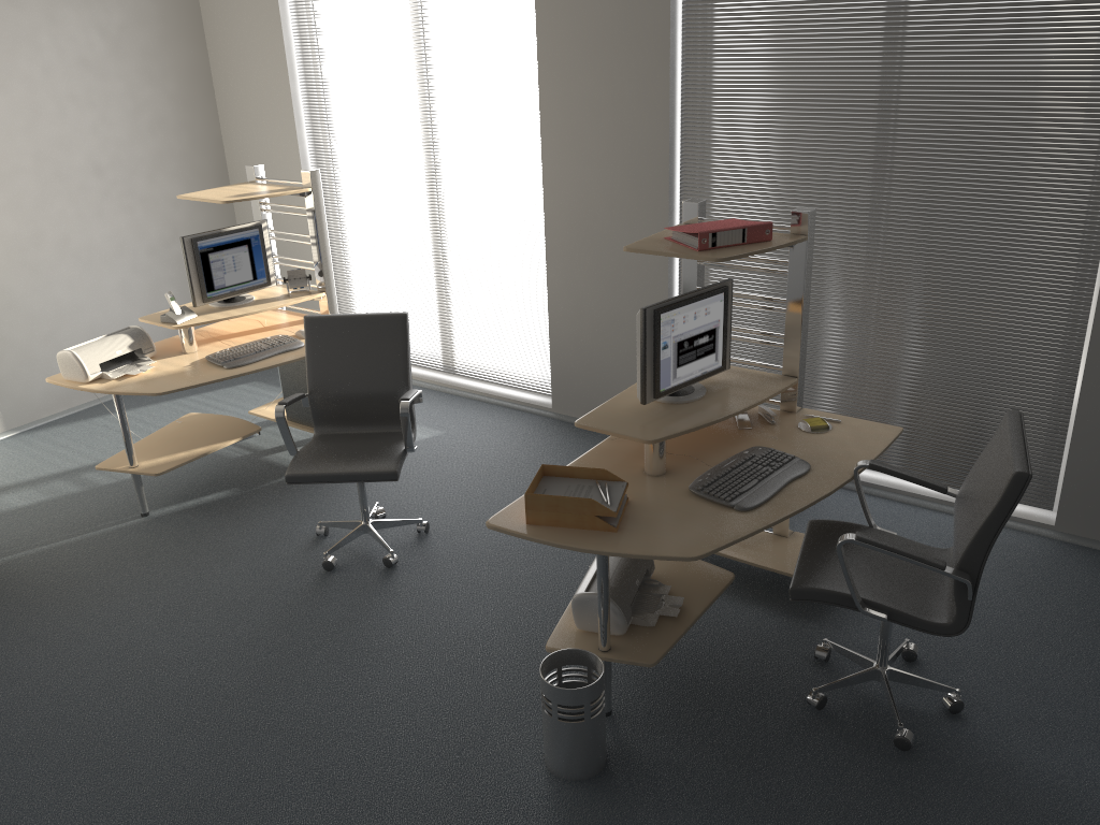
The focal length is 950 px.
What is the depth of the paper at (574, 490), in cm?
322.1
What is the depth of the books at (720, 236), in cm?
364.0
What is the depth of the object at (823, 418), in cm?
387.6
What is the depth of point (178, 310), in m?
4.926
